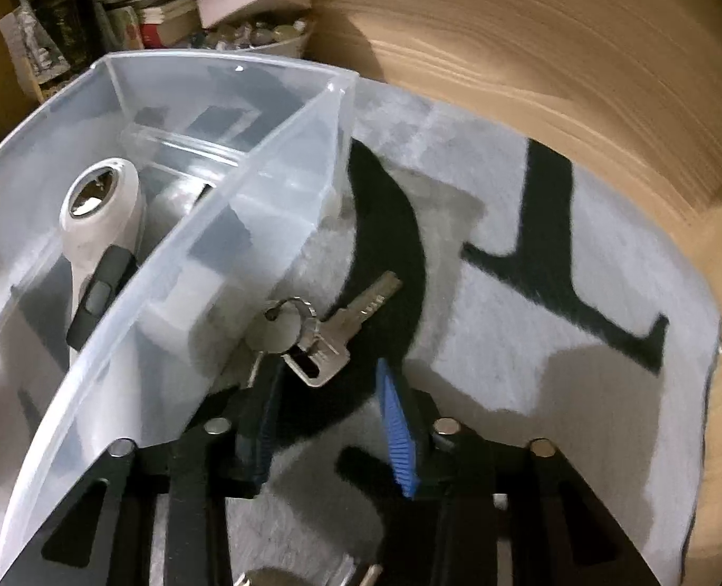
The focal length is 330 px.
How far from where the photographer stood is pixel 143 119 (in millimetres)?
148

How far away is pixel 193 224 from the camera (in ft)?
0.201

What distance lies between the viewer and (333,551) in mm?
91

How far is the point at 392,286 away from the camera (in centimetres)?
14.4

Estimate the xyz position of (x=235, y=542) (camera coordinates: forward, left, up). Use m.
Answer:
(0.087, 0.043, -0.092)

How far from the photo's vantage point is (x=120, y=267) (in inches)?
3.81

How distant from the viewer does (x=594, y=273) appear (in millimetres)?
167

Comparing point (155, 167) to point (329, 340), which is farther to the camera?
point (155, 167)

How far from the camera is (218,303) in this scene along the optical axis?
0.096m

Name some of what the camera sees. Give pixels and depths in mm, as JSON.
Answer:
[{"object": "keys", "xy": [322, 330], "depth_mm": 131}]

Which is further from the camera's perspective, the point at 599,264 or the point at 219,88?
the point at 599,264

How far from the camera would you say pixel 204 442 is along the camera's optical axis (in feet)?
0.219

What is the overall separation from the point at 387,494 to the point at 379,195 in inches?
5.59

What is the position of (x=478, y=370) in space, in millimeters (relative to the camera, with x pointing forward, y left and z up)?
(132, -51, -33)

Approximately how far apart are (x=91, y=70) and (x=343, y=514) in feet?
0.837

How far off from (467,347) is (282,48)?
0.794ft

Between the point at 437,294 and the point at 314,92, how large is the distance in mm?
101
